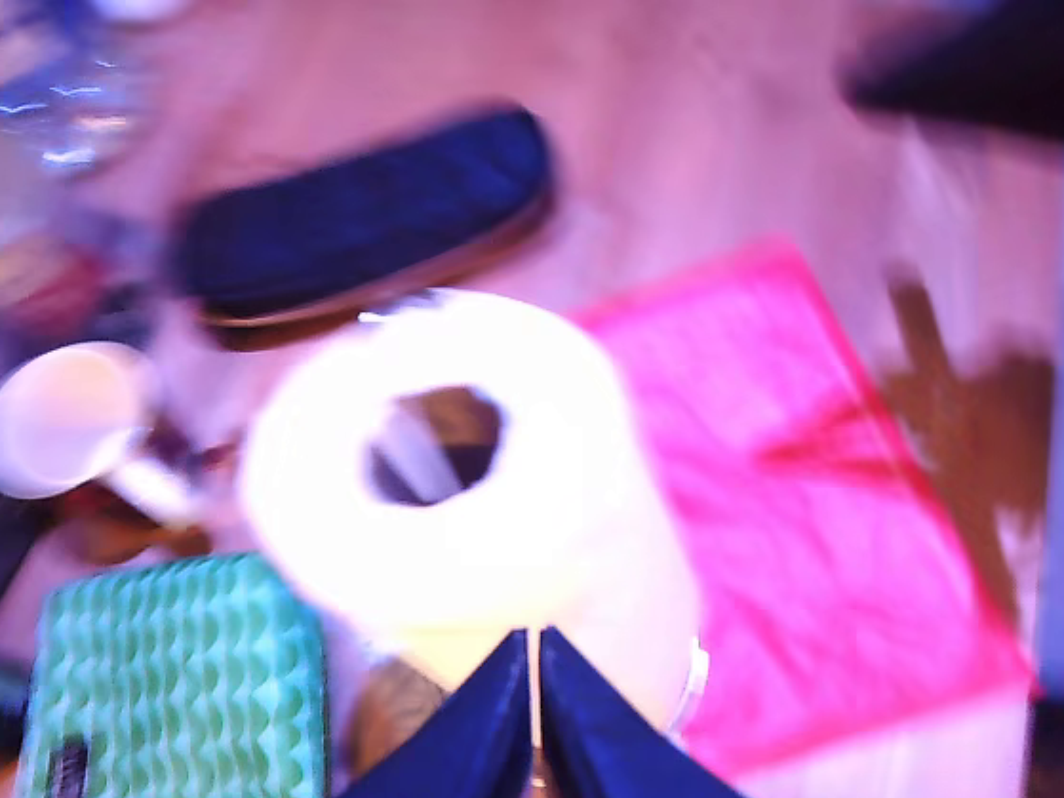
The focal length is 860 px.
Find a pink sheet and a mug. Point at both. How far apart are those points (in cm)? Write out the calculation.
Pink sheet: at (853, 619), depth ≈ 40.2 cm
Mug: at (69, 419), depth ≈ 43.1 cm
Gap in the image plane ≈ 39.1 cm
Depth gap = 43.1 - 40.2 = 2.9 cm
Distance = √(gap in the image plane² + depth gap²) = √(39.1² + 2.9²) = 39.2 cm
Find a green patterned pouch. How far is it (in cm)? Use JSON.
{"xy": [179, 690], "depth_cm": 40.1}
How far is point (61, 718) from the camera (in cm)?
42.3
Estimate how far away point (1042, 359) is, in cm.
43.7
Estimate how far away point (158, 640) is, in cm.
41.1
